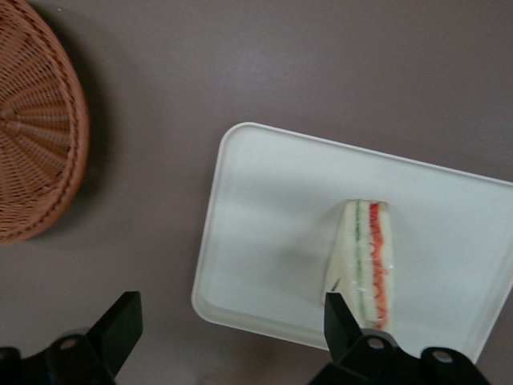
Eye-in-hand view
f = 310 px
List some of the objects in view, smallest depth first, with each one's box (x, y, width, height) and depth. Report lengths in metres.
wrapped sandwich: [323, 200, 70, 131]; 0.317 m
brown wicker basket: [0, 0, 89, 244]; 0.360 m
white plastic tray: [192, 123, 321, 238]; 0.377 m

